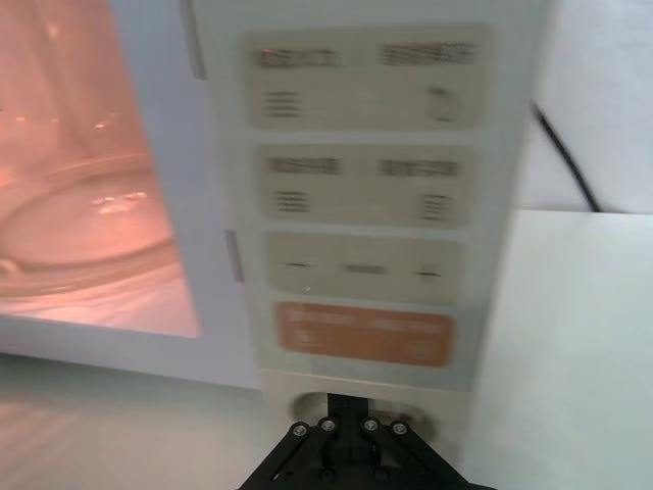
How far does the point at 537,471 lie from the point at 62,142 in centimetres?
51.5

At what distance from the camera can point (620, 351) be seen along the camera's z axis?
23.9 cm

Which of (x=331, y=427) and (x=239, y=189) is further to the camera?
(x=331, y=427)

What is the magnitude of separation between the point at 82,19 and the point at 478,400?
0.475 m

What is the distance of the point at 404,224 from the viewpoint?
0.109m

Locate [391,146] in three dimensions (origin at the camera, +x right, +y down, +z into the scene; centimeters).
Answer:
(1.5, -2.6, 9.9)

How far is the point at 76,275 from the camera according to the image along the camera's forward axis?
24.8cm

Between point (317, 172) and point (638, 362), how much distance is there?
0.237 m

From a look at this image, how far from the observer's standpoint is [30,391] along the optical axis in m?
0.236

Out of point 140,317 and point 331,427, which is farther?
point 140,317

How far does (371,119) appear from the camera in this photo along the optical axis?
0.097 m

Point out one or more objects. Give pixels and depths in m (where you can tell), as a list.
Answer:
- orange key (362,333): 0.133 m
- black cable (568,161)
- button (420,417): 0.156 m

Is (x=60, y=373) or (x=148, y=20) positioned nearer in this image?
(x=148, y=20)

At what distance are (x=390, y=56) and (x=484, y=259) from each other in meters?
0.058

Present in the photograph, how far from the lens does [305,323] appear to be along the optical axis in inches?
5.35

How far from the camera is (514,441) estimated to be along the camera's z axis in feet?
0.642

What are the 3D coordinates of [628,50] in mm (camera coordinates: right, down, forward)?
(237, -160, 317)

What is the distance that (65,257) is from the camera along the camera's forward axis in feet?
0.870
